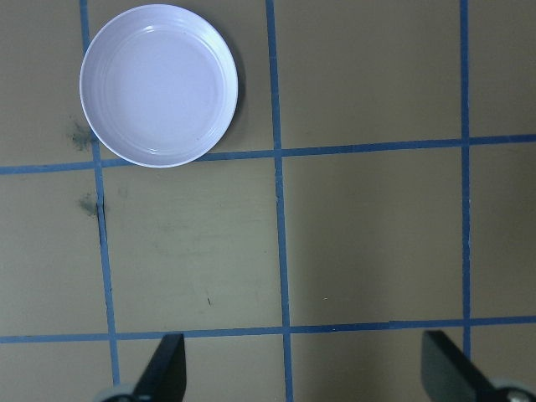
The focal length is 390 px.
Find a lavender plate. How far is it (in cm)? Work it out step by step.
Location: (159, 84)
Opposite edges: (79, 86), (238, 86)
Apparent size = 238 - 79 = 159 px
Real size ≈ 20.0 cm
Depth = focal length · real size / apparent size = 390 · 20.0 / 159 = 49.1 cm
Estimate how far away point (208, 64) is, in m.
0.498
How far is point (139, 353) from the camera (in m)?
0.539
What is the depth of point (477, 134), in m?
0.496
